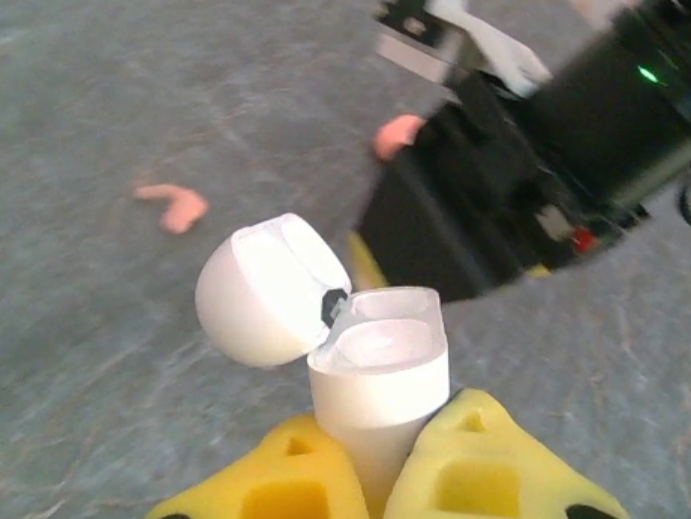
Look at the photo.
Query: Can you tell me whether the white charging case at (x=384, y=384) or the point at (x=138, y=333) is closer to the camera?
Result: the white charging case at (x=384, y=384)
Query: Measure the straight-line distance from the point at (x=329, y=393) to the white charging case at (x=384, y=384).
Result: approximately 0.8 centimetres
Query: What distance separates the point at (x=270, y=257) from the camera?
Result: approximately 8.9 centimetres
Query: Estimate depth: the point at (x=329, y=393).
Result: approximately 8.3 centimetres
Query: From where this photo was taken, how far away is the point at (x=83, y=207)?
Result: approximately 27.2 centimetres
